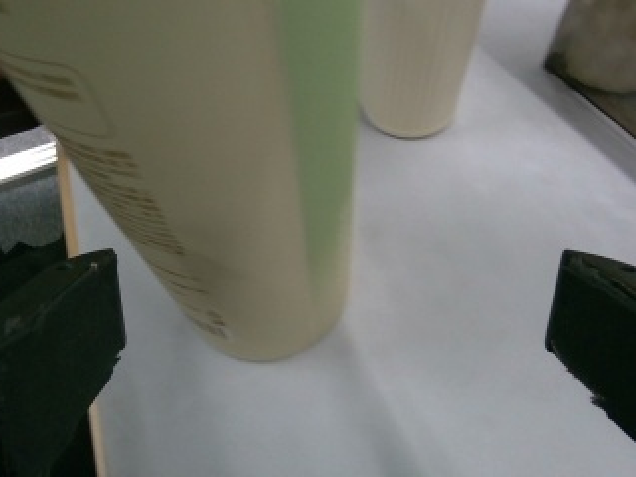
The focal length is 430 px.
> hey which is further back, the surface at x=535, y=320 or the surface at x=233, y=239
the surface at x=535, y=320
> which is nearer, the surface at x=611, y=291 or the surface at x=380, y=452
the surface at x=611, y=291
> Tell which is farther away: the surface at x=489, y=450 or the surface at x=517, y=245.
the surface at x=517, y=245
